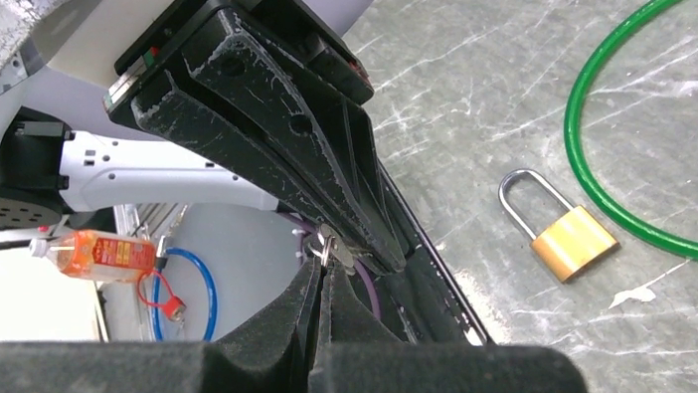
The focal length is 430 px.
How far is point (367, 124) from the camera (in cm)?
20.8
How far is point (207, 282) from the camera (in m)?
0.704
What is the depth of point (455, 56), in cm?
51.3
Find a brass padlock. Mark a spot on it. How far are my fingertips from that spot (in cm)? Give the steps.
Where the fingertips would meet: at (324, 267), depth: about 14.9 cm
Brass padlock: at (574, 240), depth: about 37.1 cm
Forward = object depth - fingertip depth = 37.1 - 14.9 = 22.2 cm
Right of the fingertips: about 20.8 cm
Down from the fingertips: about 0.5 cm
Distance = sqrt(forward^2 + right^2 + down^2) = sqrt(22.2^2 + 20.8^2 + 0.5^2) = 30.4 cm
